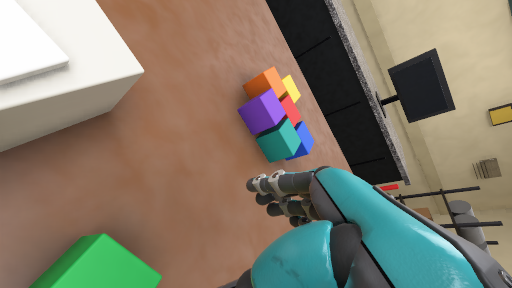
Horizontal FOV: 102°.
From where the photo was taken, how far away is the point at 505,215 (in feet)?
13.03

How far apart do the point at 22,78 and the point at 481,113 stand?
5.22 meters

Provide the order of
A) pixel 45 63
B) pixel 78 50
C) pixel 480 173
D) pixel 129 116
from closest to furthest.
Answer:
pixel 45 63
pixel 78 50
pixel 129 116
pixel 480 173

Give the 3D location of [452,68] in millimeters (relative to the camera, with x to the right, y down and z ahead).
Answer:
(3190, -1226, 3419)

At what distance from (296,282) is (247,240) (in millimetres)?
268

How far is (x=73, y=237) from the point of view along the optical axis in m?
0.16

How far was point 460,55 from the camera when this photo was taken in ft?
10.85

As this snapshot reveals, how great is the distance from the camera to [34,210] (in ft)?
0.50

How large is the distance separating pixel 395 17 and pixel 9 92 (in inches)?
179.13

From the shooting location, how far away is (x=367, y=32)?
362.0cm

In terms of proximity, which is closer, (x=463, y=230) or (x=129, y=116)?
(x=129, y=116)

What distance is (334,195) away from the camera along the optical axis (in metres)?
0.07

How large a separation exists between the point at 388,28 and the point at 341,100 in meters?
2.44

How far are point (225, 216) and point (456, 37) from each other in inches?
182.07

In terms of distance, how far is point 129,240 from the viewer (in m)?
0.19

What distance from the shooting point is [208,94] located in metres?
0.33

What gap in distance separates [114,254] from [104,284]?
0.053 feet

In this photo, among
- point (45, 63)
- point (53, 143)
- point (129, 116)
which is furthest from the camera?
point (129, 116)

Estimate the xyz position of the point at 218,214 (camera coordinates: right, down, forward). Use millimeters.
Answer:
(-49, 91, 273)

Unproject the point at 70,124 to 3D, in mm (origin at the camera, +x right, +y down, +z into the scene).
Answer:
(-157, -16, 178)

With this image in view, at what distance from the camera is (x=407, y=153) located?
4.34 metres

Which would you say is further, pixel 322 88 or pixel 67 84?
pixel 322 88

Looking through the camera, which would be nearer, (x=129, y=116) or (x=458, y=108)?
(x=129, y=116)
